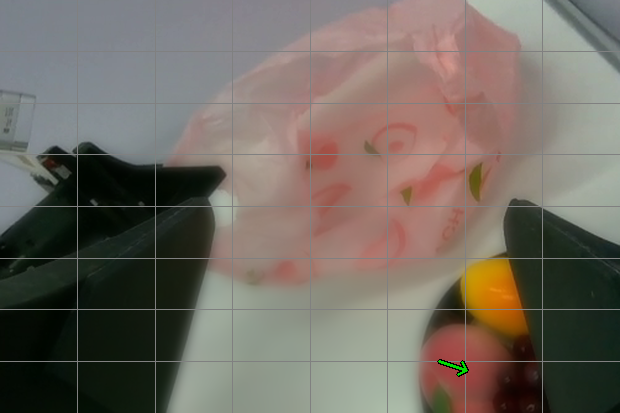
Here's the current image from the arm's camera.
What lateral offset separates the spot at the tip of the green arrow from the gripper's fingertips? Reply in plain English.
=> 3.3 inches to the right, roughly.
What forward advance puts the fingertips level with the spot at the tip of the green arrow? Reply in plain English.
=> Looks like 1.2 inches.
